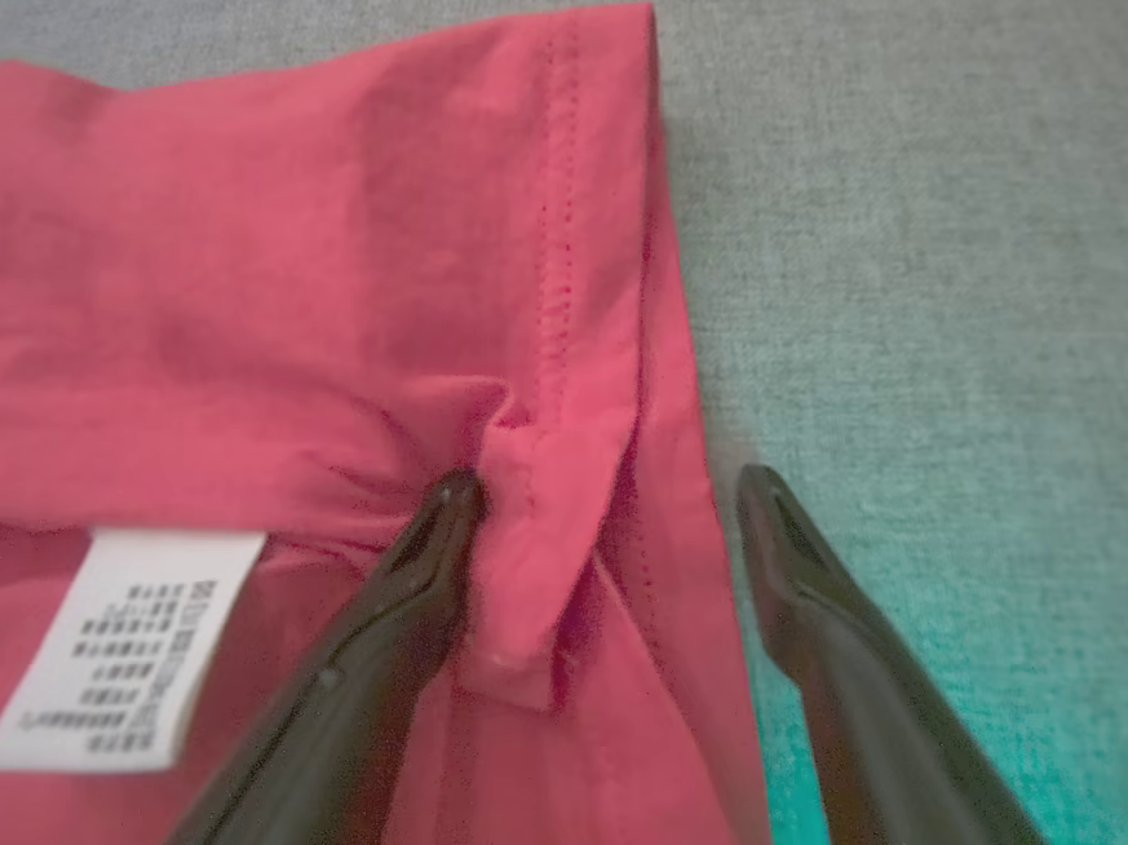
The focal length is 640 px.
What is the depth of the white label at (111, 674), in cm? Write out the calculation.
Real span ≈ 3.1 cm
Opposite edges: (72, 772), (169, 533)
Apparent span = sqrt((169 - 72)^2 + (772 - 533)^2) = 258 px
Depth = focal length * real span / apparent span = 640 * 3.1 / 258 = 7.7 cm
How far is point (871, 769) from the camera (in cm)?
6.2
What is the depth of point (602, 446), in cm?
9.4
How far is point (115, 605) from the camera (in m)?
0.08
